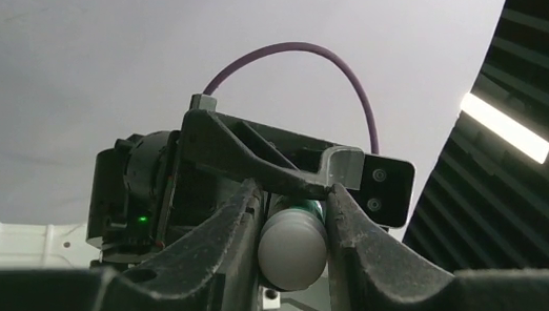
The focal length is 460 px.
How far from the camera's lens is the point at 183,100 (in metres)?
0.77

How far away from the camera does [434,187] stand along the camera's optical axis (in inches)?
112.73

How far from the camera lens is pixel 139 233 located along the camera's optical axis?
1.027 ft

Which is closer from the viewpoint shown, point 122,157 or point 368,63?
point 122,157

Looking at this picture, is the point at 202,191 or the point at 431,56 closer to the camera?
the point at 202,191

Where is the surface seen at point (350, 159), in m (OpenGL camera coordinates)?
(0.041, -0.002, -0.240)

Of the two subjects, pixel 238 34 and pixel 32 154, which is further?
pixel 32 154

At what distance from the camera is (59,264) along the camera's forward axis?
1.739 feet

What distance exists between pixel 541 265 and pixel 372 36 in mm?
1893

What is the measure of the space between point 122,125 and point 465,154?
238.8 centimetres

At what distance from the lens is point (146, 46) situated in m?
0.72

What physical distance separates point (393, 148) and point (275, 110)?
0.832 feet

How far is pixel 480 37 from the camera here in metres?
0.79

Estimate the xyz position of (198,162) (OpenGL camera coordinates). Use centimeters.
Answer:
(-3.0, -0.3, -18.7)

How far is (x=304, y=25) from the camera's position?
73.3 cm

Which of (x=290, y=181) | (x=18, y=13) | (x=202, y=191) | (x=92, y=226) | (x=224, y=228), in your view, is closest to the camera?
(x=224, y=228)

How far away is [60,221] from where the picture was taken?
0.85m

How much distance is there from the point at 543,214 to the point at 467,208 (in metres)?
0.52

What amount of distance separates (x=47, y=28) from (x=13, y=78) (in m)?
0.10

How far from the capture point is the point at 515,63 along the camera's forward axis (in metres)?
2.33

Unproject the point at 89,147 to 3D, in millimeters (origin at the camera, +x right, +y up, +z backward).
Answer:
(-312, 14, -791)

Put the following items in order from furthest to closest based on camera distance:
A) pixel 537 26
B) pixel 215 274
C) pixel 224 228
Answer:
pixel 537 26
pixel 224 228
pixel 215 274

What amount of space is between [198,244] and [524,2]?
268.1 cm
